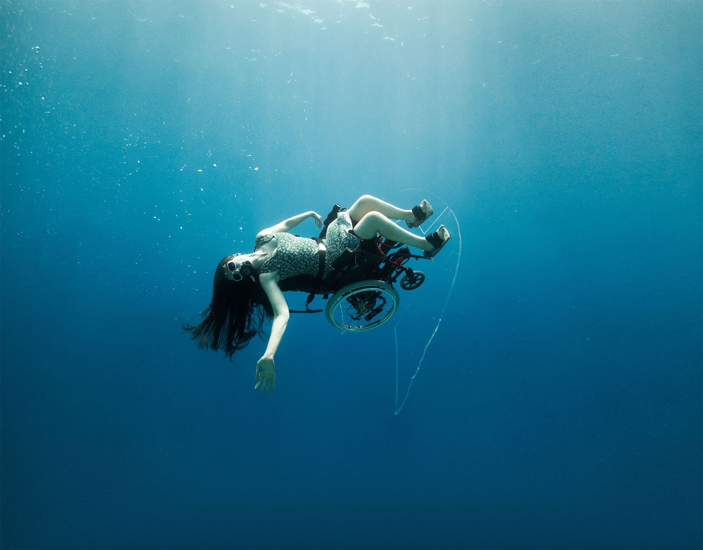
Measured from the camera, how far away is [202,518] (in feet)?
17.9

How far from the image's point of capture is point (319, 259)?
281cm

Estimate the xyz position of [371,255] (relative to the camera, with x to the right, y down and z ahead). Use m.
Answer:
(0.14, -0.14, 2.71)

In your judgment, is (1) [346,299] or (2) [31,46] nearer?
(1) [346,299]

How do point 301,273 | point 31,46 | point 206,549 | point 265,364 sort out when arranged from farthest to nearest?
1. point 206,549
2. point 31,46
3. point 301,273
4. point 265,364

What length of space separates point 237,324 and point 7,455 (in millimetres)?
5036

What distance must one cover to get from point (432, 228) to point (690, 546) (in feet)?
20.5

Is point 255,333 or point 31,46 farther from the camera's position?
point 31,46

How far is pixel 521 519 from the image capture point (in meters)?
5.55

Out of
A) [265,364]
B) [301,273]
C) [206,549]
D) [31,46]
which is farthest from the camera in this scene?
[206,549]

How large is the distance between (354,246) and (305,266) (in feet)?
1.29

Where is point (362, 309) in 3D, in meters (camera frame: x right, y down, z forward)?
(0.09, 0.28, 3.04)

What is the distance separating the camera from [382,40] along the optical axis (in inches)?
201

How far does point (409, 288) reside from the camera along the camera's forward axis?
2863mm

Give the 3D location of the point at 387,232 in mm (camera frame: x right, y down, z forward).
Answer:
(259, -299, 2697)

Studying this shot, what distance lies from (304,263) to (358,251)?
426 millimetres

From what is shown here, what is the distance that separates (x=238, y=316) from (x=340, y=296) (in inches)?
33.0

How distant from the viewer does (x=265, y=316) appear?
3398mm

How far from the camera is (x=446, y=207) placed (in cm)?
458

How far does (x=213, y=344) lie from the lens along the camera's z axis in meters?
3.08

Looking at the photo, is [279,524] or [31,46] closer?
[31,46]

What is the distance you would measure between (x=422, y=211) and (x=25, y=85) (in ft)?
17.3

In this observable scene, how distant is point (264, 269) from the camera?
108 inches
